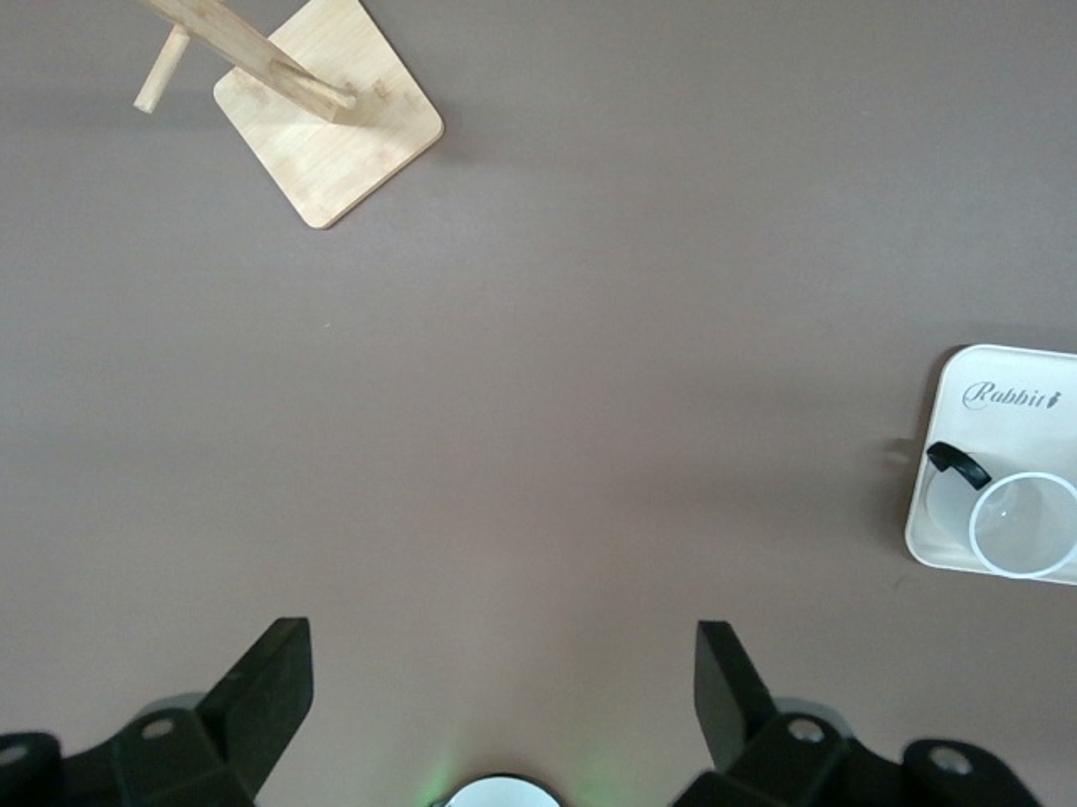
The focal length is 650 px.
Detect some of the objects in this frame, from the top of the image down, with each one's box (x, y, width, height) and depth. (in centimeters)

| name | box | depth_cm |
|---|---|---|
| wooden mug rack | [135, 0, 308, 229] | 52.5 |
| white tray | [905, 345, 172, 240] | 61.2 |
| white mug | [926, 442, 151, 136] | 61.6 |

